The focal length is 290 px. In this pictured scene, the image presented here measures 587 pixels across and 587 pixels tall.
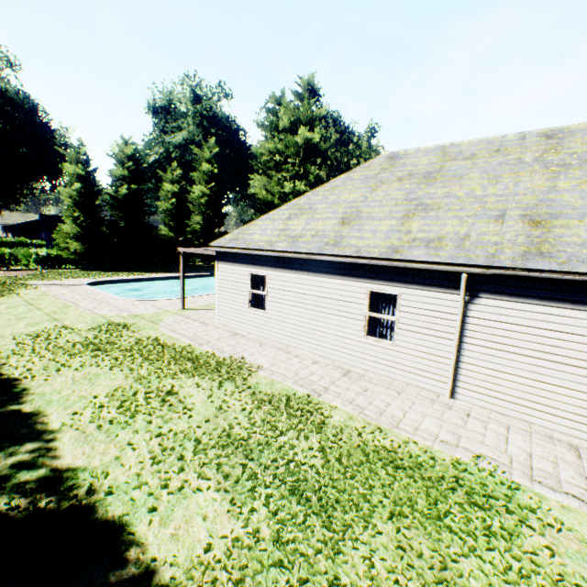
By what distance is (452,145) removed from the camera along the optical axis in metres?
11.2

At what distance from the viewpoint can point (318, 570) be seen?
11.1ft

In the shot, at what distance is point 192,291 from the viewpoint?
3028 cm

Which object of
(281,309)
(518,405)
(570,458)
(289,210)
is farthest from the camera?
(289,210)

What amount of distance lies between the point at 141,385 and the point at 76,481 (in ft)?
10.1

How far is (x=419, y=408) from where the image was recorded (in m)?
7.00

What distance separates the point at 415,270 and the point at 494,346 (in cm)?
256

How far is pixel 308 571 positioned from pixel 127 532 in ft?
7.52

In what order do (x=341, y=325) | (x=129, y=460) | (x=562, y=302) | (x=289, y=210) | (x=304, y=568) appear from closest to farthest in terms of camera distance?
(x=304, y=568), (x=129, y=460), (x=562, y=302), (x=341, y=325), (x=289, y=210)

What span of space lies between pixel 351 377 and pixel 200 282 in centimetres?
2546

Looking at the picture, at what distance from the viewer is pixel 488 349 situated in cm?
698

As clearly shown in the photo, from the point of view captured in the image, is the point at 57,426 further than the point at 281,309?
No

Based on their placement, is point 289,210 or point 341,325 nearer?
point 341,325

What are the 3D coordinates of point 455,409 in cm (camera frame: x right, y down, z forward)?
(388, 278, 704)

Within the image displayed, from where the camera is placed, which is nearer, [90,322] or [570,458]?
[570,458]

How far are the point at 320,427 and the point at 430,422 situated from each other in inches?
98.7

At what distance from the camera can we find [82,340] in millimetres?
10289

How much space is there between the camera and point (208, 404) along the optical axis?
22.1ft

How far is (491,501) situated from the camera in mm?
4430

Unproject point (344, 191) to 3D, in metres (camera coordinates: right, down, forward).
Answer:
(2.04, -4.09, 11.75)

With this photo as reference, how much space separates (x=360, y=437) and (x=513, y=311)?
4.44 m

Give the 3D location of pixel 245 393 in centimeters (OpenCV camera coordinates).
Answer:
(-120, 248, 732)

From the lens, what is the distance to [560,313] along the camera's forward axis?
20.1 ft
